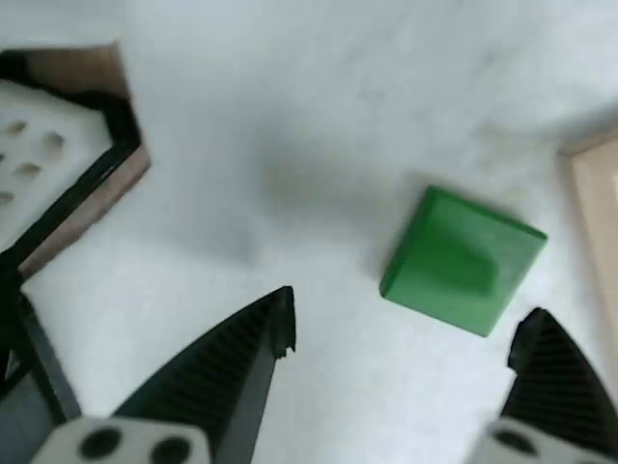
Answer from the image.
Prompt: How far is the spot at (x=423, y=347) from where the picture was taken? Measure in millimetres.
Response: Estimated at 142 millimetres.

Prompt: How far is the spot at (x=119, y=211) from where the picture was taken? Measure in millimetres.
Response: Estimated at 123 millimetres.

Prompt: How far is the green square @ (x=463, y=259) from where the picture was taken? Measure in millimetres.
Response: Estimated at 123 millimetres.

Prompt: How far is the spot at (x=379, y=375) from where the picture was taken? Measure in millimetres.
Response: Estimated at 147 millimetres.

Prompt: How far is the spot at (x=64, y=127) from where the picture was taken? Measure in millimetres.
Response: Estimated at 106 millimetres.

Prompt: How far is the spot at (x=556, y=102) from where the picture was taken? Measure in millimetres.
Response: Estimated at 114 millimetres.

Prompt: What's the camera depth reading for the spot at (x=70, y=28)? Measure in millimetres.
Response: Its depth is about 106 millimetres.

